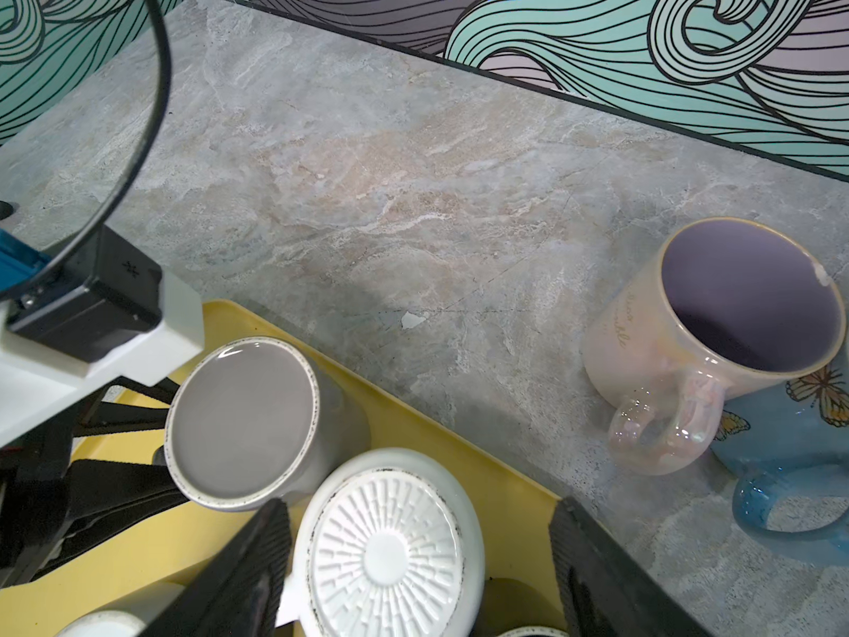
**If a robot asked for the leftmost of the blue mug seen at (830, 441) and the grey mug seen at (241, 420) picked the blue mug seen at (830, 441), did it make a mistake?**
yes

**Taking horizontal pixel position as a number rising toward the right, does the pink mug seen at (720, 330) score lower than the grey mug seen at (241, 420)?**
no

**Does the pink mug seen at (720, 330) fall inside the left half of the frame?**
no

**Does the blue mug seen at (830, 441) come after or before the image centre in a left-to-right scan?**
after

